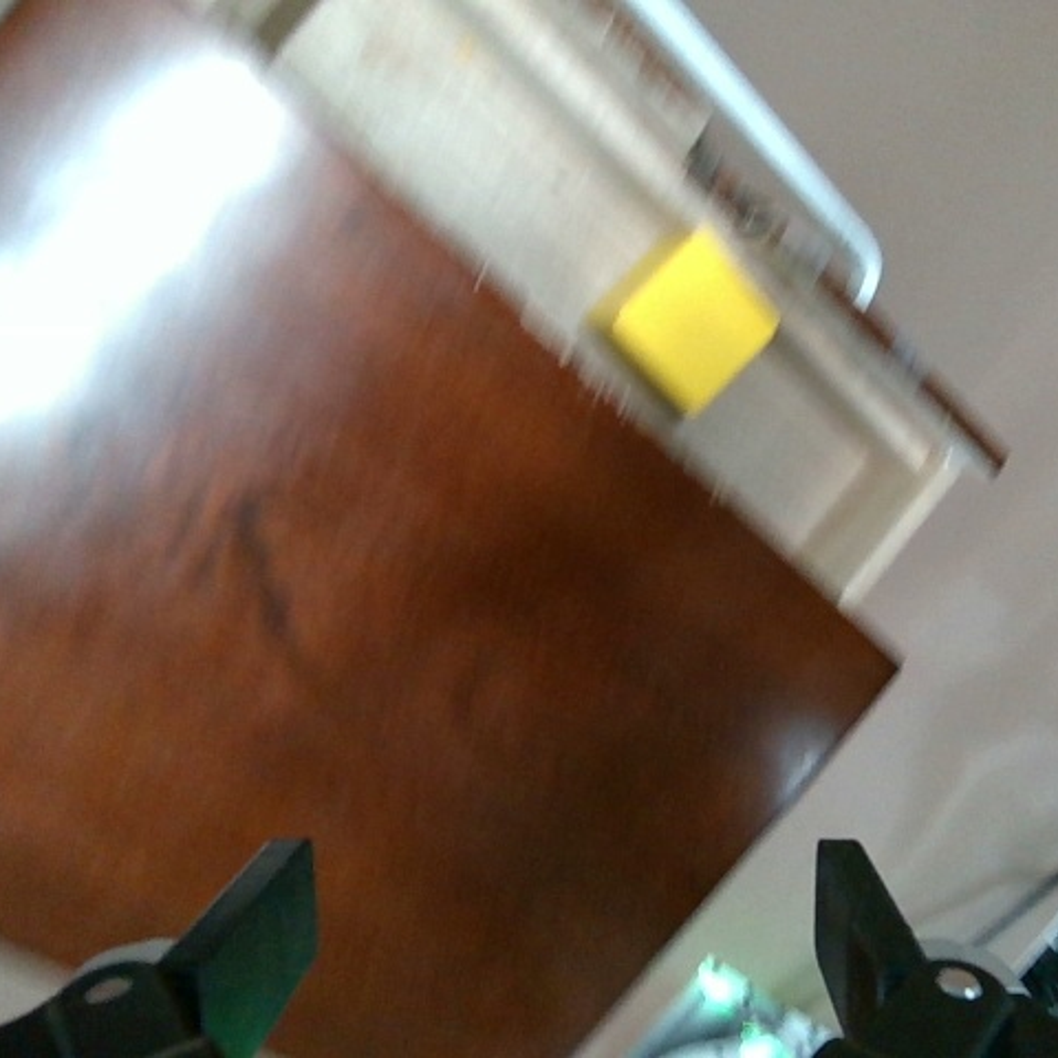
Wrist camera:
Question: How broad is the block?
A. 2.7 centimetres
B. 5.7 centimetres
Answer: B

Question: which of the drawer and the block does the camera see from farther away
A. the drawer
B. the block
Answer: A

